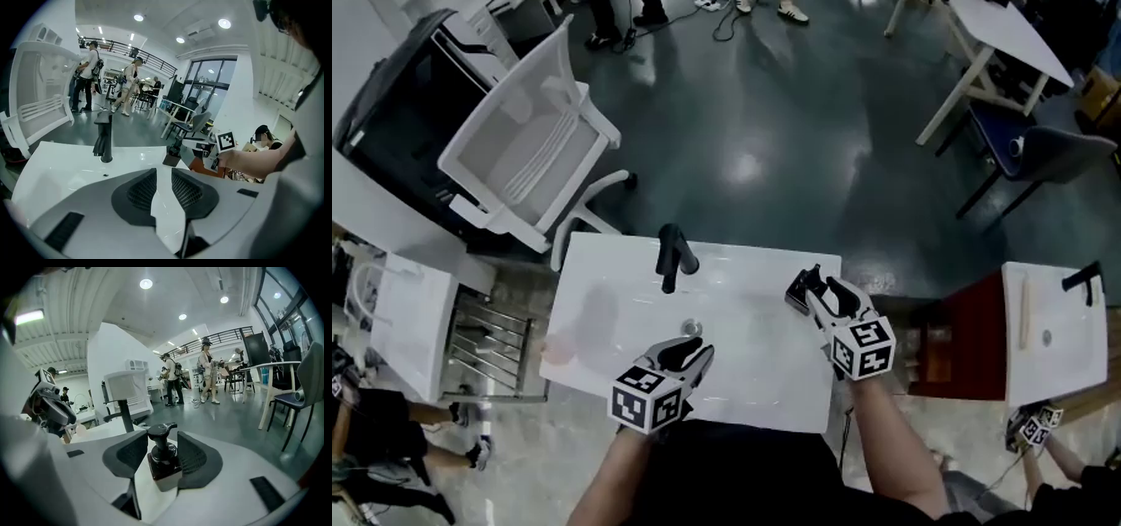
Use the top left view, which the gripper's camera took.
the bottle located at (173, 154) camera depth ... 0.33 metres
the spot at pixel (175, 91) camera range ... 1.46 metres
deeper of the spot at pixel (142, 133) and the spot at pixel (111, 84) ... the spot at pixel (111, 84)
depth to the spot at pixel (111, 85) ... 2.80 metres
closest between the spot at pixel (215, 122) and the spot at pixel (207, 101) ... the spot at pixel (215, 122)
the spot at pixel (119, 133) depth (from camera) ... 1.24 metres
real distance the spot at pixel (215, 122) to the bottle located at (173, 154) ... 3.80 metres
